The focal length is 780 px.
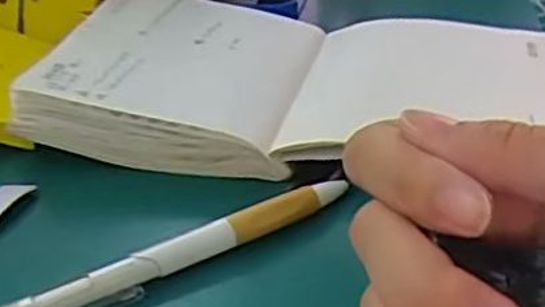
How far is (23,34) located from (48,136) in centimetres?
10.6

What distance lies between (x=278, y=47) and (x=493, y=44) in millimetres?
109

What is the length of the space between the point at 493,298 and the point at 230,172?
0.186 metres

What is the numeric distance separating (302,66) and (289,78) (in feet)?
0.033

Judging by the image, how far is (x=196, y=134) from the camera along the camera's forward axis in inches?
12.96

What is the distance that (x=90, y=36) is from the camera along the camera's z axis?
387 millimetres

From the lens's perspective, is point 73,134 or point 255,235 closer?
point 255,235

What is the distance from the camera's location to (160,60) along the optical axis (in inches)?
14.97

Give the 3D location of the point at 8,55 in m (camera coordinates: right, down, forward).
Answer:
(-0.145, -0.054, 0.434)

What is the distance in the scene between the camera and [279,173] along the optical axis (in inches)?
12.98

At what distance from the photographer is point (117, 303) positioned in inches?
10.60

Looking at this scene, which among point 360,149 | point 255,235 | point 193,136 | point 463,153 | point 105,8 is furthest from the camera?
point 105,8

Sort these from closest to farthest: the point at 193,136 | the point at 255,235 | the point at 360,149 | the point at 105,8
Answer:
1. the point at 360,149
2. the point at 255,235
3. the point at 193,136
4. the point at 105,8

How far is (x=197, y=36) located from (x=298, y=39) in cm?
5.3

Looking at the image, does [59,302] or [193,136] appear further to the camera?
[193,136]

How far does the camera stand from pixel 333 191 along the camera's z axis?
31.1 cm

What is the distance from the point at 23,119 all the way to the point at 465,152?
23.0 cm

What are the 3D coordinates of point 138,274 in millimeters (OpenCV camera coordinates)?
(-47, 43, 275)

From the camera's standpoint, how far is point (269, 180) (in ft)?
1.092

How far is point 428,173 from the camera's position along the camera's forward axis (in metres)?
0.177

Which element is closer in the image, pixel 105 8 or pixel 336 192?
pixel 336 192

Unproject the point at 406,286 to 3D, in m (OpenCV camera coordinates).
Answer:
(0.029, 0.029, 0.169)

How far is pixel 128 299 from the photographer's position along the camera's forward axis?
0.271m
